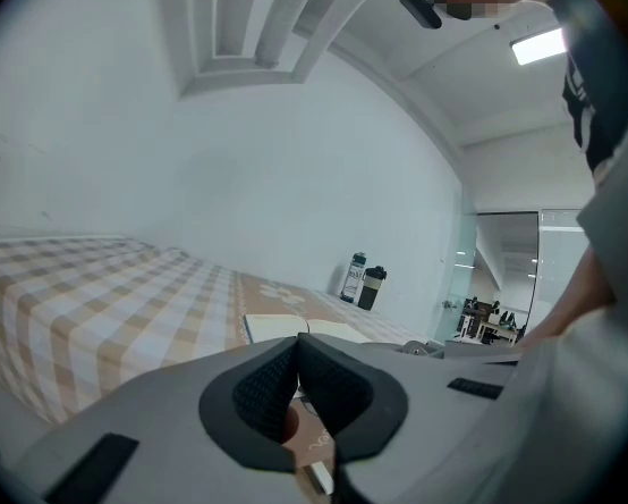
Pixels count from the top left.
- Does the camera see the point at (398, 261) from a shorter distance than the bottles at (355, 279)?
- no
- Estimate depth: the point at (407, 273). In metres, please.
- 1.272 m
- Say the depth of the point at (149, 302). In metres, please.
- 0.209 m
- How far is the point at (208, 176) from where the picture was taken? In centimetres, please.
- 61.6 cm
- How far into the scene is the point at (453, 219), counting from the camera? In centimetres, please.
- 167.0 cm
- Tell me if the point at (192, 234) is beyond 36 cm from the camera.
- yes
